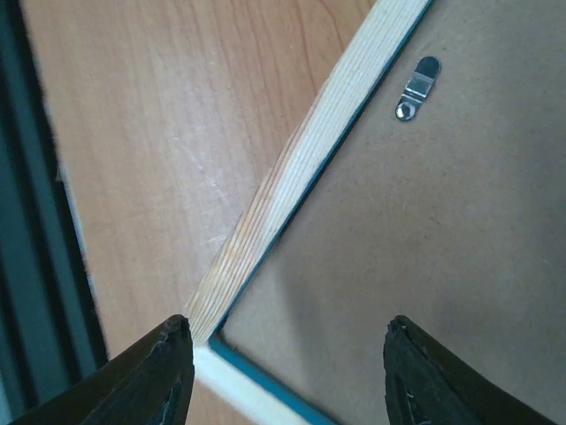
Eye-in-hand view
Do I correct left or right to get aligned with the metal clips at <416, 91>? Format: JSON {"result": "right"}
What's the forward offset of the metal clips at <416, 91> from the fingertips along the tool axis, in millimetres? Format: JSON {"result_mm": 58}
